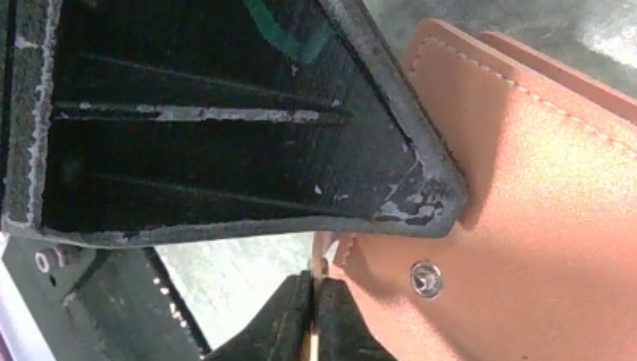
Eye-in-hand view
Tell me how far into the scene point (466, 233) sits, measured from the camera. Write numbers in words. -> One hundred forty-three millimetres.
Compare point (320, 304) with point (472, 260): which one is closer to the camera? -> Point (320, 304).
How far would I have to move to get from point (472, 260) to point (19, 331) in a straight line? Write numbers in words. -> Three hundred twenty-four millimetres.
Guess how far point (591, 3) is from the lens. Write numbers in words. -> One hundred thirty-one millimetres.
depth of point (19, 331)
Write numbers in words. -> Three hundred eighty-eight millimetres.
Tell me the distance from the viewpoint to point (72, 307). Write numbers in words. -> Three hundred twenty-four millimetres.
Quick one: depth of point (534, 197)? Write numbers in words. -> One hundred thirty-one millimetres.
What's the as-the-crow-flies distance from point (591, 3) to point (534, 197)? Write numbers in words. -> Thirty-nine millimetres.
